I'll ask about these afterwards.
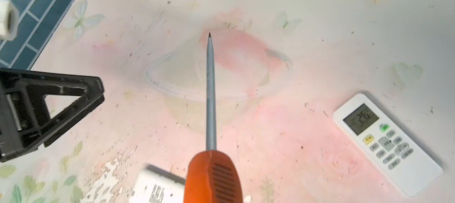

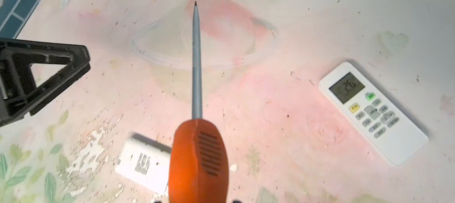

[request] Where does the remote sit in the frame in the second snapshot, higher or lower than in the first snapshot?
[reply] Higher
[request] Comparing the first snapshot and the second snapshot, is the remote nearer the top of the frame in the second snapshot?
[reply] Yes
